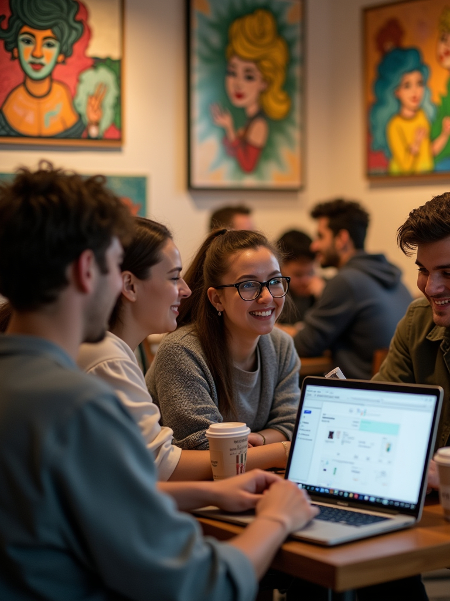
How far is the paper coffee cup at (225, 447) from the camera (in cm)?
170.7
